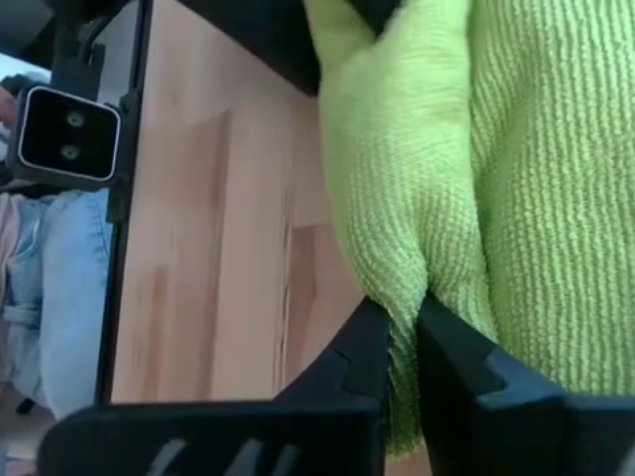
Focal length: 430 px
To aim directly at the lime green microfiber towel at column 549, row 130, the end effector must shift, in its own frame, up.
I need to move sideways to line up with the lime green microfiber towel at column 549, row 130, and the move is 34 millimetres to the right.
